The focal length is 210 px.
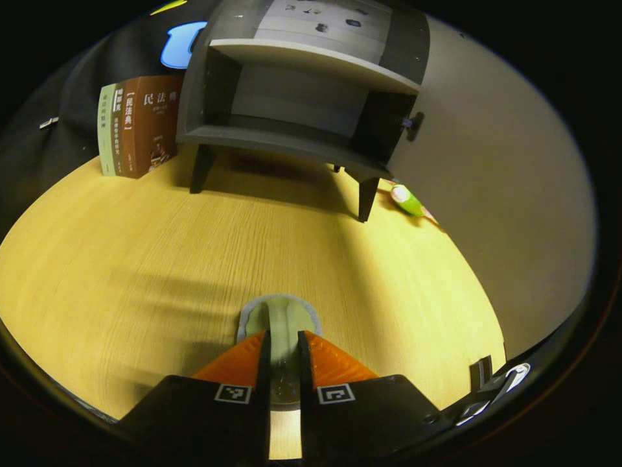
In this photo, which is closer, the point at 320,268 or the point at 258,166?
the point at 320,268

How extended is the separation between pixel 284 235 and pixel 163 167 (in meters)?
0.349

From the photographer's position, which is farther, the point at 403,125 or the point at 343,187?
the point at 343,187

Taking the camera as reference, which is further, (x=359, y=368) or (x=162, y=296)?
(x=162, y=296)

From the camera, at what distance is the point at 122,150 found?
0.258 meters

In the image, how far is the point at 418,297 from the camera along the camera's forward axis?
299 mm

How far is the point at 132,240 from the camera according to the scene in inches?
8.03

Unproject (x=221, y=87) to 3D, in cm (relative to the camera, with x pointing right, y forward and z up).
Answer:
(-16.8, 29.5, 34.2)

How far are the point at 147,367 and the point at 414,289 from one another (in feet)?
1.263

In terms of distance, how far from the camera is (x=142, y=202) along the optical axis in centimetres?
26.2

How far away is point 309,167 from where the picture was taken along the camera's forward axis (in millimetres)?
562

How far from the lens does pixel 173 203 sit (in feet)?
0.938

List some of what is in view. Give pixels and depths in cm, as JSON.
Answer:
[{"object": "light wooden table", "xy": [130, 259], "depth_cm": 18.4}]

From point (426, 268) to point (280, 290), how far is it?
0.983ft

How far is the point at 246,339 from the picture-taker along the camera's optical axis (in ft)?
0.388

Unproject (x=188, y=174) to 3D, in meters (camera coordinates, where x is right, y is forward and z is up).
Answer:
(-0.254, 0.367, 0.146)

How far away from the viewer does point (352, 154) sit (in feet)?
1.158

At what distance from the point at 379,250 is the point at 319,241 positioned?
117mm
